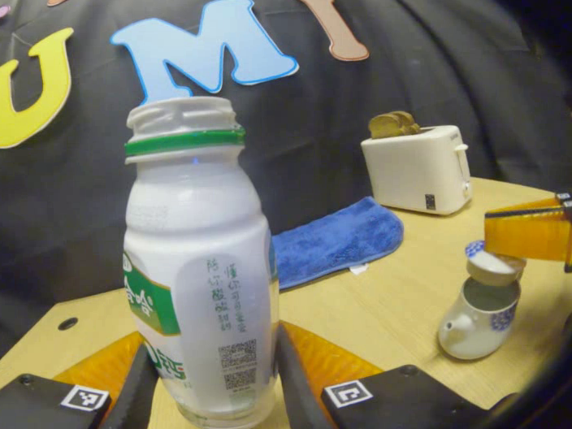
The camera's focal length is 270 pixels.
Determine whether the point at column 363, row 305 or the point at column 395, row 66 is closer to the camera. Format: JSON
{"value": "point at column 363, row 305"}

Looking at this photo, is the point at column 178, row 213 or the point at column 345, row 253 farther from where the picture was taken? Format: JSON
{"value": "point at column 345, row 253"}

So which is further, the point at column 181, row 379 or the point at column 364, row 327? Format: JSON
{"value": "point at column 364, row 327"}

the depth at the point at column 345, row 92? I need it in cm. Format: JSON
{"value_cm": 52.4}

